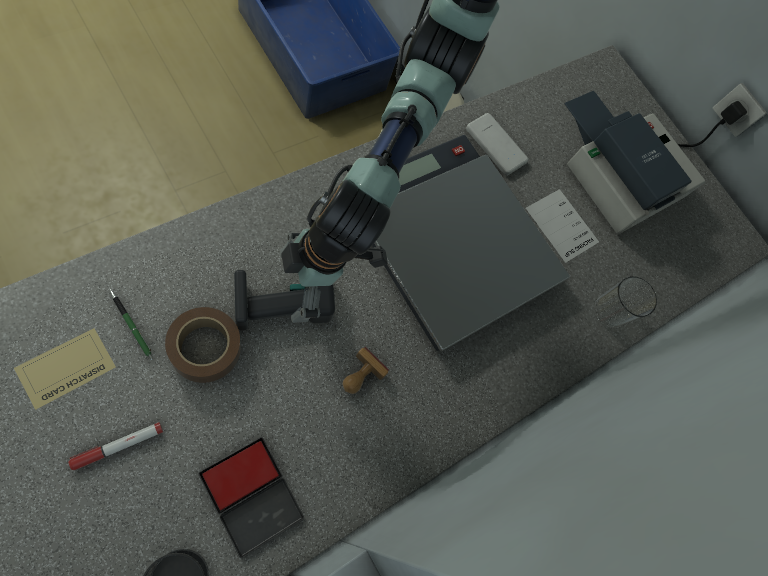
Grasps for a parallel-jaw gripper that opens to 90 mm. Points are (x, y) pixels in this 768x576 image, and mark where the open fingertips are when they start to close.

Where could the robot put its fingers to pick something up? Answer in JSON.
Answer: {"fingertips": [[114, 435], [122, 458]]}

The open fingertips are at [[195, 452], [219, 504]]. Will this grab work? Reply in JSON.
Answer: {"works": false, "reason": "finger_hits_object"}

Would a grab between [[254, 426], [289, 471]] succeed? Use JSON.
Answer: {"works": false, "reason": "slips"}

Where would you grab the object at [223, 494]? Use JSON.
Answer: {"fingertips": [[227, 452], [251, 504]]}

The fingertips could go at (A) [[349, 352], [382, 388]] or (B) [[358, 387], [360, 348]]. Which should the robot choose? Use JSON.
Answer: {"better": "A", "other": "finger_hits_object"}

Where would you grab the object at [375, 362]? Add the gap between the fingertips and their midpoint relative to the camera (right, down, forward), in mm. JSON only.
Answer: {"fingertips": [[350, 367], [369, 383]], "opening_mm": 43, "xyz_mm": [-42, 152, 1016]}

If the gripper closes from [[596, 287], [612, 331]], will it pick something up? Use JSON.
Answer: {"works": false, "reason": "slips"}

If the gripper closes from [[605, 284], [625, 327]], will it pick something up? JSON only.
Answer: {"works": true}

